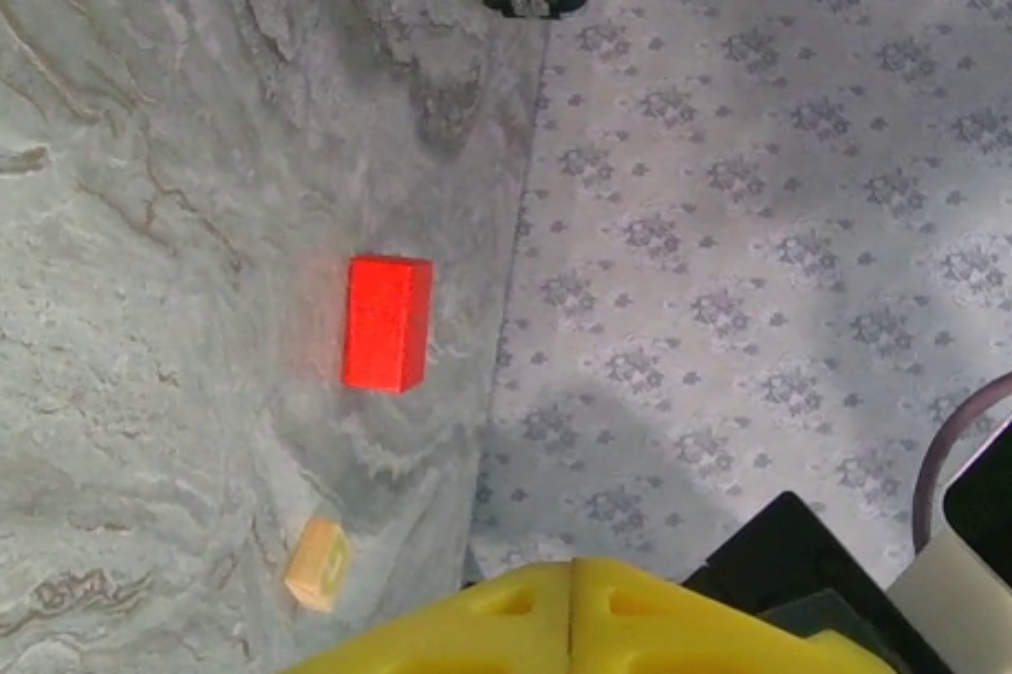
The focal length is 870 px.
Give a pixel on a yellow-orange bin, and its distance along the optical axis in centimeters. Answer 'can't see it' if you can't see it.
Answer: can't see it
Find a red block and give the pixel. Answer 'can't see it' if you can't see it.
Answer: column 386, row 322
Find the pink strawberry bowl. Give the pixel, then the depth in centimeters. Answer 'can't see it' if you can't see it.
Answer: can't see it
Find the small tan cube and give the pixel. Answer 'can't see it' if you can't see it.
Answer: column 316, row 560
